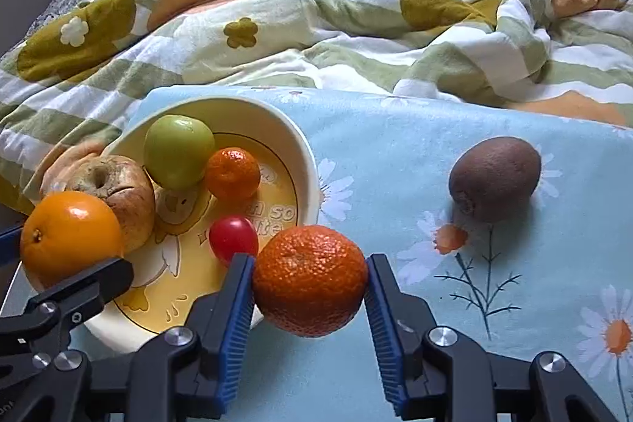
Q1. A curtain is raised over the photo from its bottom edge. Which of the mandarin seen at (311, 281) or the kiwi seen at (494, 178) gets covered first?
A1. the mandarin

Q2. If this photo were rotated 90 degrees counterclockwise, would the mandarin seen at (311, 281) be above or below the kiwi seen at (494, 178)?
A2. below

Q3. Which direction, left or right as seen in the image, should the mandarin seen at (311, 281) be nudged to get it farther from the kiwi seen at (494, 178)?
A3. left

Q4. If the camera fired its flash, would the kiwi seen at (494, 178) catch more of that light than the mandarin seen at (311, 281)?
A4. no

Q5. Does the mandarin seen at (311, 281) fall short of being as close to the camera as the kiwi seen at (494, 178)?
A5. no

